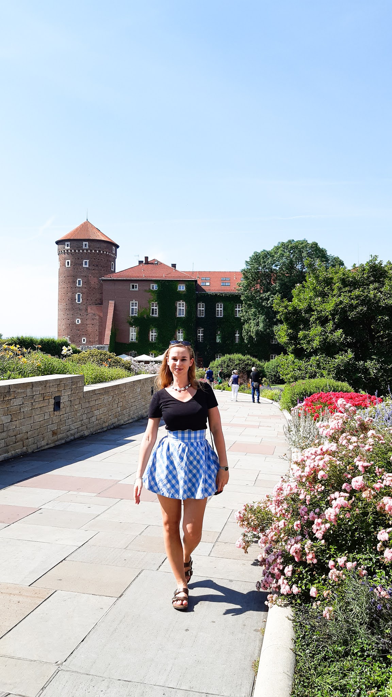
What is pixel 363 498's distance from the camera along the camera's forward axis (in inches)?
130

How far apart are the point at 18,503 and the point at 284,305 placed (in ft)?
53.3

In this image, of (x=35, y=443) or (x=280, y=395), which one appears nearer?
(x=35, y=443)

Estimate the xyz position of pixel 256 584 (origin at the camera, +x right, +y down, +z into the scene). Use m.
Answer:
(0.45, 1.76, 3.78)

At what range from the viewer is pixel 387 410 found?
6.71 m

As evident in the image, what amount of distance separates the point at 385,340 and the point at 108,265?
50733 mm

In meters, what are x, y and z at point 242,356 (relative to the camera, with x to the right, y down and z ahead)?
(3.88, 0.64, 42.81)

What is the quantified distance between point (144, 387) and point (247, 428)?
377 centimetres

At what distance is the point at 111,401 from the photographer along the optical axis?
12.6 meters

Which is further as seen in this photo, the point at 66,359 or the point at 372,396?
the point at 66,359

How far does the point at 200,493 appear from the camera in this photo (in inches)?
134

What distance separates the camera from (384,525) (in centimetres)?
323

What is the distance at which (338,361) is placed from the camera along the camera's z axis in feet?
59.6

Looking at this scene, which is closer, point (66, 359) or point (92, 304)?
point (66, 359)

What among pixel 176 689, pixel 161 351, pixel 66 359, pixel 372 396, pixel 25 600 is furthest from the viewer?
pixel 161 351

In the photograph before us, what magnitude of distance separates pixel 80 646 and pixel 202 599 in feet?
3.27

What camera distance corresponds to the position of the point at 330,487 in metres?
3.66

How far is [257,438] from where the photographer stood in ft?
39.2

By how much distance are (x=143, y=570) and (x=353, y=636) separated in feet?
6.06

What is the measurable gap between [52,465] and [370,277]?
15.5 meters

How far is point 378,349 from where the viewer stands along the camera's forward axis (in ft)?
62.2

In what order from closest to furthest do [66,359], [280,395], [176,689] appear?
[176,689] < [66,359] < [280,395]

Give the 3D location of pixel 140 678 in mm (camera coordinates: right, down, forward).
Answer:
(-296, 1745, 2688)
